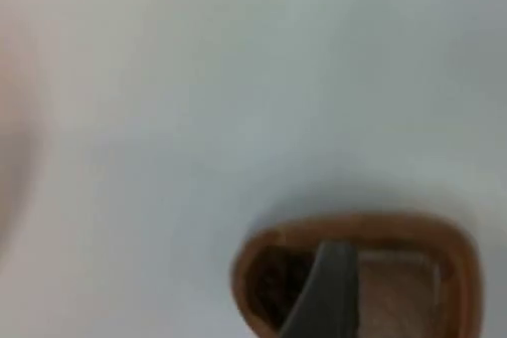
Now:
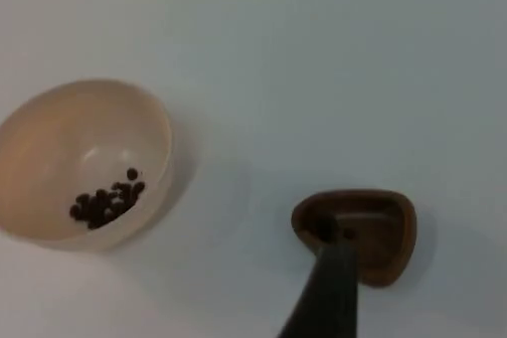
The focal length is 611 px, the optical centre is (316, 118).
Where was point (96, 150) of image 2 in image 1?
out of view
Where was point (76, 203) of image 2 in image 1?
out of view
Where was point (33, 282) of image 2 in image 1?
out of view
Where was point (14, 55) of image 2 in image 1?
out of view
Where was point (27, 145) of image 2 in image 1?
out of view
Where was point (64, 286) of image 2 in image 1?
out of view
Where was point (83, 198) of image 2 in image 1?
out of view
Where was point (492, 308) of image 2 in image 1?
out of view
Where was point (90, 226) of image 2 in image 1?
out of view
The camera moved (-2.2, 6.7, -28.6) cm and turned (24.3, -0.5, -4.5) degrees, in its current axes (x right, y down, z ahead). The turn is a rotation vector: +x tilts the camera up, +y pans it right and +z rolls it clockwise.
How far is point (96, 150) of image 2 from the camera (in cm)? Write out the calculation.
In image 1: out of view, so can't triangulate
Depth by eye ≈ 53.1 cm
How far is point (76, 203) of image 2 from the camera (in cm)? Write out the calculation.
In image 1: out of view, so can't triangulate
Depth by eye ≈ 51.0 cm
